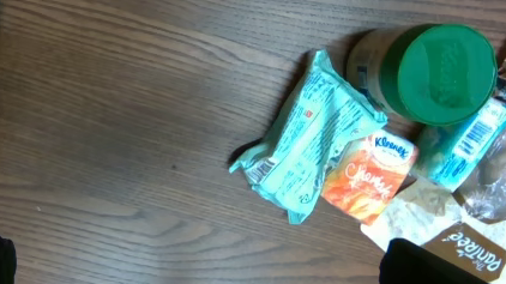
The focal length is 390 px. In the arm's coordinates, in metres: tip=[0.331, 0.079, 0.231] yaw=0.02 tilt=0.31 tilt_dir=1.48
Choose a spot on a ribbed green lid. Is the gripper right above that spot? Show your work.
Ribbed green lid: at (439, 65)
Going straight down, the gripper lands at: (185, 114)
Offset right in the image ≈ 0.159 m
Offset up in the image ≈ 0.044 m
Image right, in the arm's axes = (cos(yaw), sin(yaw)) = (cos(0.02), sin(0.02)) = (1.000, 0.020)
Image up, in the arm's axes = (-sin(yaw), cos(yaw)) = (-0.020, 1.000)
Move = offset right · image right + offset up · image up = 0.159 · (1.000, 0.020) + 0.044 · (-0.020, 1.000) = (0.158, 0.047) m
New position = tip + move = (0.331, 0.079) + (0.158, 0.047) = (0.489, 0.126) m
Distance to move = √(0.158² + 0.047²) = 0.165 m
Lined up (within 0.02 m)? 0.165 ≥ 0.02, so no
